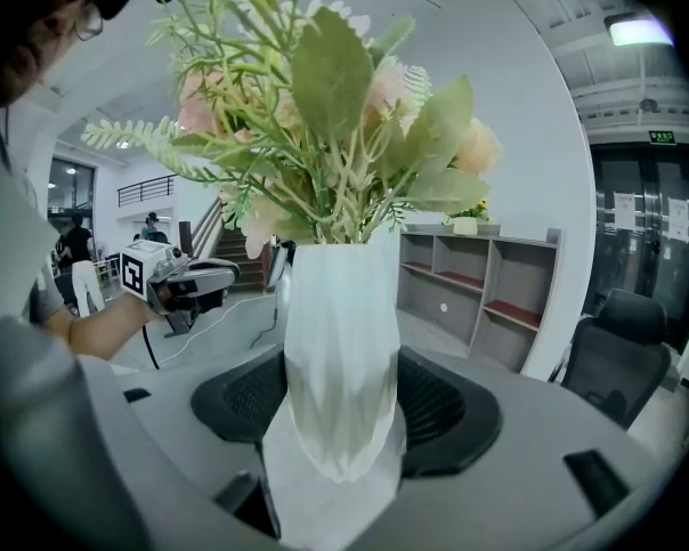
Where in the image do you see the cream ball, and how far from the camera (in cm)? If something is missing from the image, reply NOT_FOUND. NOT_FOUND
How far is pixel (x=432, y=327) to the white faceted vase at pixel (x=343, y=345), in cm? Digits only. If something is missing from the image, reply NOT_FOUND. 105.9
